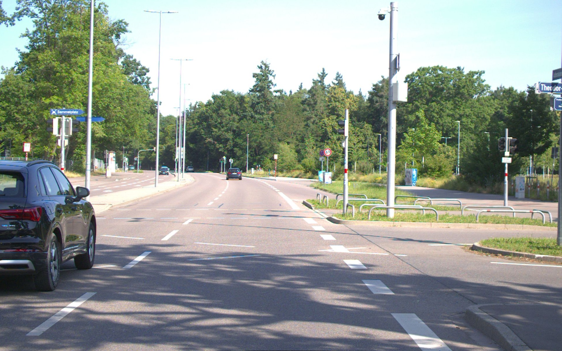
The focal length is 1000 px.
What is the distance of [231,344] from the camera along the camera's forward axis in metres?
8.61

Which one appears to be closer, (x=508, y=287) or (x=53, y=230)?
(x=53, y=230)

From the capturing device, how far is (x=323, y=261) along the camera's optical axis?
16.1 m

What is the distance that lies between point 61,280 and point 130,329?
411 cm

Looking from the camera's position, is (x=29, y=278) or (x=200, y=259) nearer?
(x=29, y=278)

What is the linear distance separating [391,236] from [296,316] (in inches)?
472

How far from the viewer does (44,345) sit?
8404mm

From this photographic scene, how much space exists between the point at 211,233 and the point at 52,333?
44.4ft

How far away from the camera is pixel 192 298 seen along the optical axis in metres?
11.5

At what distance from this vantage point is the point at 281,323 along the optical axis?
32.1 feet

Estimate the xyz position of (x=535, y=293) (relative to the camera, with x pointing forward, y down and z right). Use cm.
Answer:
(1258, 152, 322)

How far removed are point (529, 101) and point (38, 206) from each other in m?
52.8

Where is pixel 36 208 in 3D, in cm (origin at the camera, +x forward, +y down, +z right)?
(1079, 39, -261)

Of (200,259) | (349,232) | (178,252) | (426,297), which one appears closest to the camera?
(426,297)

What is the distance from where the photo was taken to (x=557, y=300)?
12.0 meters

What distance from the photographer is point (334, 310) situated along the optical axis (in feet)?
34.9

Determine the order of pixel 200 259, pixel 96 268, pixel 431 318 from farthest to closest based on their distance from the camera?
pixel 200 259 → pixel 96 268 → pixel 431 318

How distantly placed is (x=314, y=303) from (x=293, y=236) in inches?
414

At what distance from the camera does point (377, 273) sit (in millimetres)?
14301

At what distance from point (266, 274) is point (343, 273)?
1138mm

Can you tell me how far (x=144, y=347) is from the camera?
8.29m

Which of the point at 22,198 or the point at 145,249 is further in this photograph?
the point at 145,249

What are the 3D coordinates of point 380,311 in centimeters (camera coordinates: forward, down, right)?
(1074, 148, 109)
